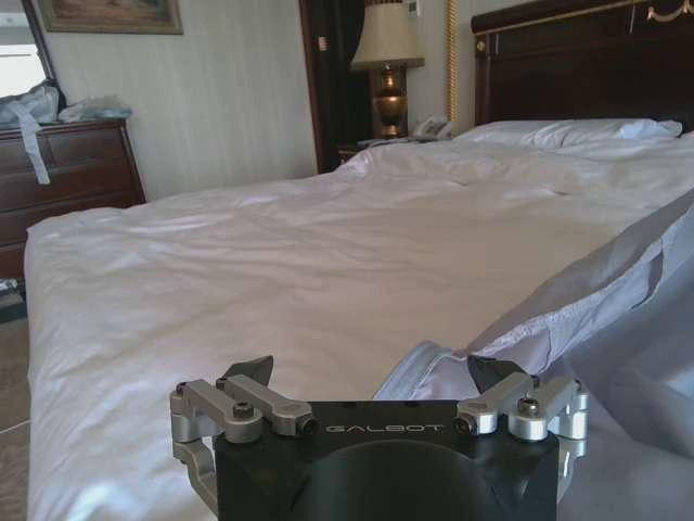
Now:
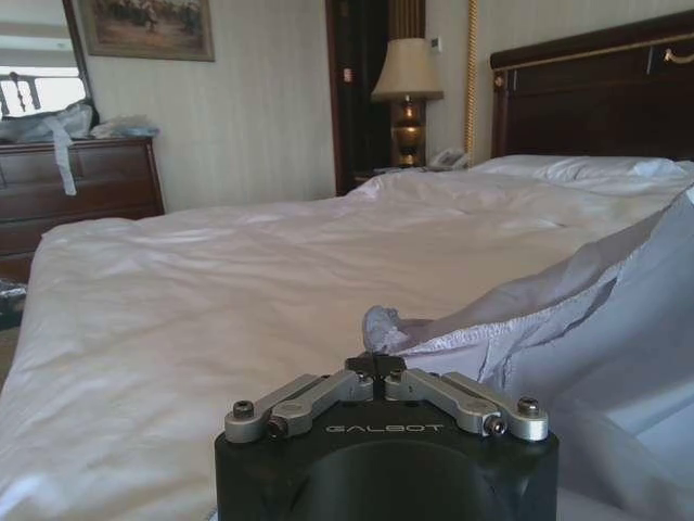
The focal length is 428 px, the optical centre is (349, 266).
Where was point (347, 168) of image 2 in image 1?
[328, 142]
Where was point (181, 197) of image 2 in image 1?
[160, 180]
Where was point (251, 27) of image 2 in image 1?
out of view
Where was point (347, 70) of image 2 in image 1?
[321, 38]
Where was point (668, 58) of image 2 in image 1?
[651, 16]
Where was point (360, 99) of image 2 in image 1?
[337, 69]
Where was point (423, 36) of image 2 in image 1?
[400, 1]
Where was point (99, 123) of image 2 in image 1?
[66, 105]
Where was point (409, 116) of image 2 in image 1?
[390, 85]
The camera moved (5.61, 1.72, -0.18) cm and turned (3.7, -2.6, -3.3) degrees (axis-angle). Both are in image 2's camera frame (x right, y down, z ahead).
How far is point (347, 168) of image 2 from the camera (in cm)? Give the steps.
In image 1: (328, 142)
Lens distortion: small
Corrected for the turn = (328, 142) rotated by (-3.7, 2.6, 3.3) degrees = (354, 171)
Parallax in x = 354 − 347 = 7 px, too small to triangulate
Estimated depth ≈ 381.1 cm
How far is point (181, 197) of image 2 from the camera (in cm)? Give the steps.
In image 1: (160, 180)
Lens distortion: small
Corrected for the turn = (160, 180) rotated by (-3.7, 2.6, 3.3) degrees = (189, 200)
Parallax in x = 189 − 181 = 8 px, too small to triangulate
Estimated depth ≈ 323.8 cm
